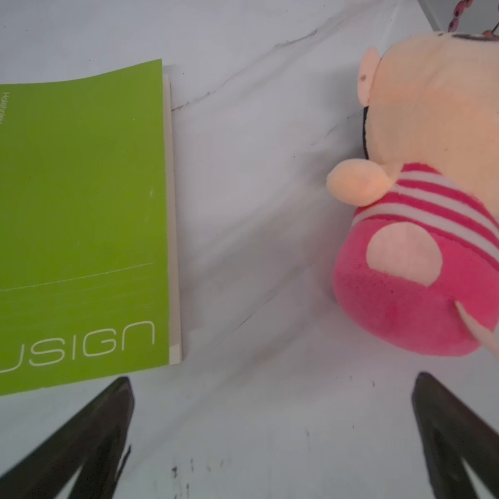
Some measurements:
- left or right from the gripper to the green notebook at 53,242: Left
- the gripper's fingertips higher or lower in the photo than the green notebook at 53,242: Lower
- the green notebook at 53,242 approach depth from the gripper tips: 10 cm
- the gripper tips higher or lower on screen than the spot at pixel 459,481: Higher
